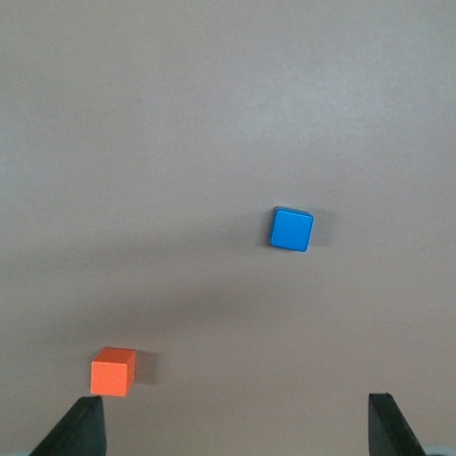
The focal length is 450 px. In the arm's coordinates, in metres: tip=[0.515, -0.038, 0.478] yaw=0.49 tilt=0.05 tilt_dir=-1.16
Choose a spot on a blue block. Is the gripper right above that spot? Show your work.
Blue block: pixel (292, 229)
Spot straight below the gripper: (256, 225)
Offset right in the picture ≈ 0.048 m
Offset up in the picture ≈ 0.001 m
Picture right, in the arm's axes = (cos(yaw), sin(yaw)) = (cos(0.49), sin(0.49)) = (0.882, 0.471)
Picture up, in the arm's axes = (-sin(yaw), cos(yaw)) = (-0.471, 0.882)
Move = offset right × picture right + offset up × picture up = 0.048 × (0.882, 0.471) + 0.001 × (-0.471, 0.882) = (0.042, 0.023) m
New position = tip + move = (0.515, -0.038) + (0.042, 0.023) = (0.557, -0.015) m
Length of the move = √(0.042² + 0.023²) = 0.048 m
Lined up (within 0.02 m)? 0.048 ≥ 0.02, so no
